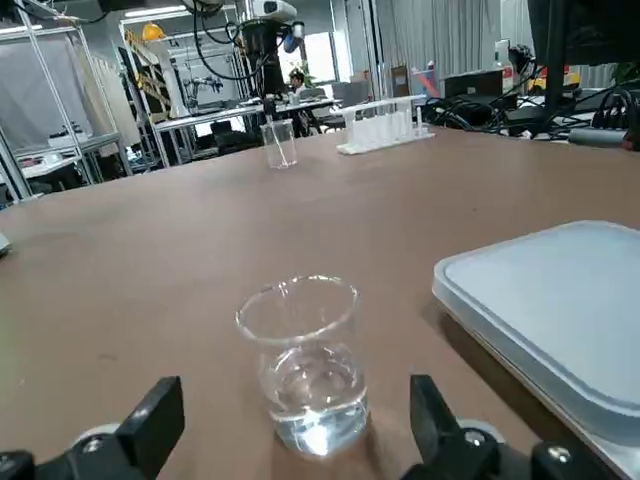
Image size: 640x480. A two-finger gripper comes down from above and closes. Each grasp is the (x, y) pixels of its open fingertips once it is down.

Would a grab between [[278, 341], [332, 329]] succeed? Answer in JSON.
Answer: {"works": false, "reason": "too_narrow"}

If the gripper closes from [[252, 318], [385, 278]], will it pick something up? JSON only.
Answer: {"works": false, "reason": "misses"}

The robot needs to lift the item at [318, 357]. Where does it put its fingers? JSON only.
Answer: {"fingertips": [[227, 370], [383, 331]]}

